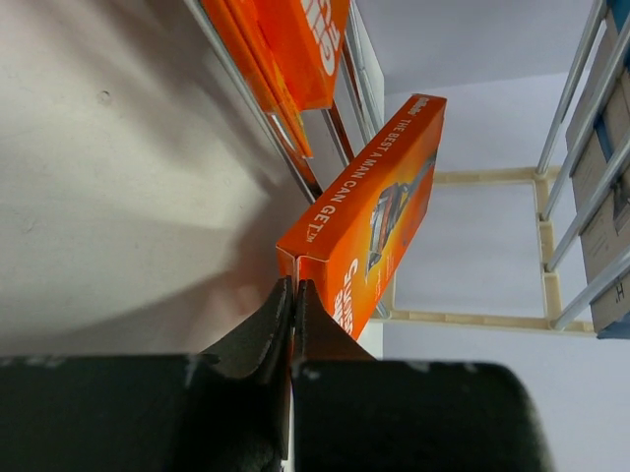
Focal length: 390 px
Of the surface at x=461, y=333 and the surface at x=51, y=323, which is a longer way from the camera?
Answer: The surface at x=461, y=333
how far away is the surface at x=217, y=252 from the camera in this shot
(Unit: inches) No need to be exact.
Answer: 6 inches
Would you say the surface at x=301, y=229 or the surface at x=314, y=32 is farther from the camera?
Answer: The surface at x=301, y=229
